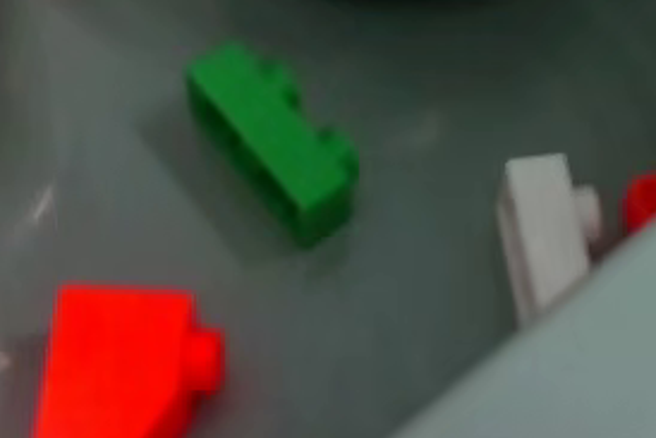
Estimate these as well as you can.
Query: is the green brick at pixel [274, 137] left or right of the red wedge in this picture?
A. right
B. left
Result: A.
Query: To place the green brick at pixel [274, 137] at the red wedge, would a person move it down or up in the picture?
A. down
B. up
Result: A.
